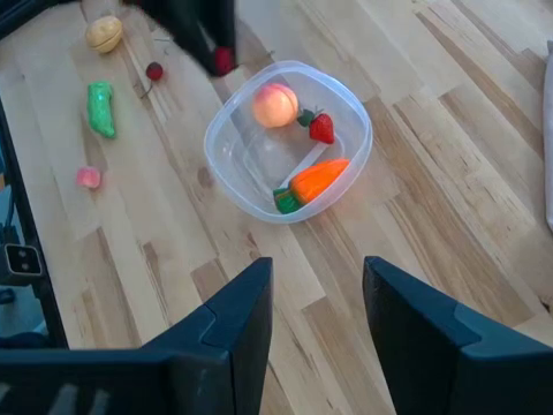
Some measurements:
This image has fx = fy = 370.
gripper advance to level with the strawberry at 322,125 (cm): 34.1
